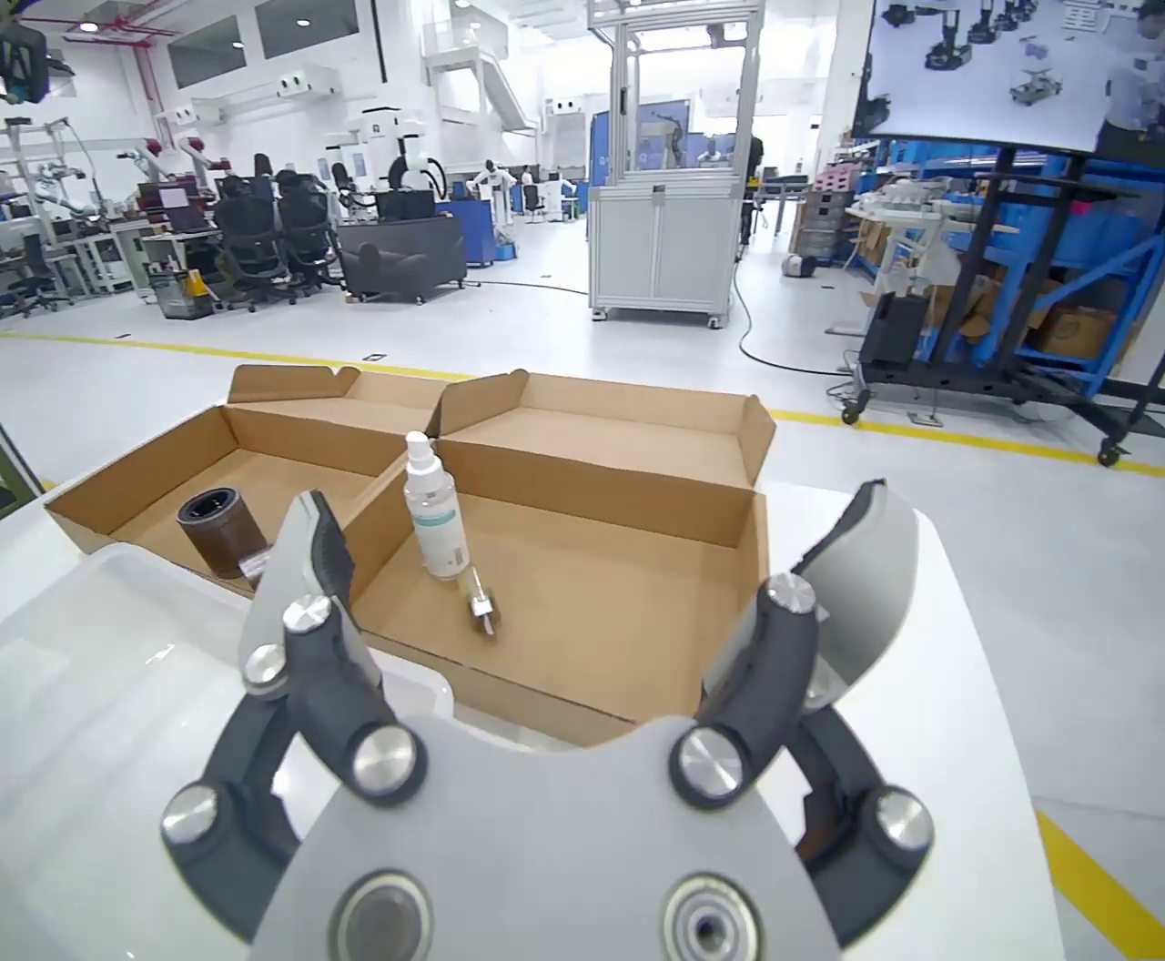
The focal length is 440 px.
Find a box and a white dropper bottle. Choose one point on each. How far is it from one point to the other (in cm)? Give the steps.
Box: at (621, 579), depth ≈ 37.7 cm
White dropper bottle: at (430, 495), depth ≈ 33.5 cm
Difference across the image ≈ 16.9 cm
Depth difference = 37.7 - 33.5 = 4.2 cm
Straight-line distance = sqrt(difference across the image^2 + depth difference^2) = sqrt(16.9^2 + 4.2^2) = 17.4 cm
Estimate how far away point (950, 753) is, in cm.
25.0
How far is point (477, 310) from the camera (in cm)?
321.5
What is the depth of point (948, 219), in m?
1.605
